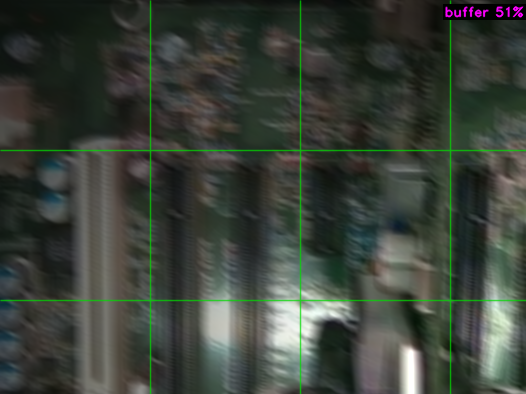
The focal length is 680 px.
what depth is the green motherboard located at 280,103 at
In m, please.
0.188
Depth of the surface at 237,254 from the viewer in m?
0.196
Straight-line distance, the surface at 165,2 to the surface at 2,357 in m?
0.109
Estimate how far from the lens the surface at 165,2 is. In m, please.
0.187
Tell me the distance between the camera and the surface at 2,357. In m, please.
0.202
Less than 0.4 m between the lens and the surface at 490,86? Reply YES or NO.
YES
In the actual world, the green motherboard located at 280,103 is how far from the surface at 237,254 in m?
0.044
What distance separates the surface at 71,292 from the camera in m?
0.204
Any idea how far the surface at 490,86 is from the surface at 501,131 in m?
0.013
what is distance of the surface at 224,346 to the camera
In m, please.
0.201
